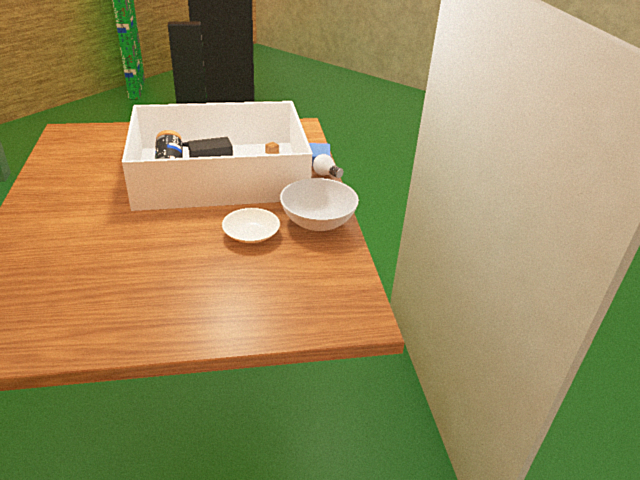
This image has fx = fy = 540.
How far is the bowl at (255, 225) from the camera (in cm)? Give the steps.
Actual span ≈ 11.7 cm
Endpoints: (222, 225), (278, 225)
Apparent span = 278 - 222 = 56 px
Distance from the camera = focal length · actual span / apparent span = 540 · 11.7 / 56 = 112.8 cm
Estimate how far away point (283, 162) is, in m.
1.192
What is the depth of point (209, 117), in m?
1.407
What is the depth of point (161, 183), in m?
1.166
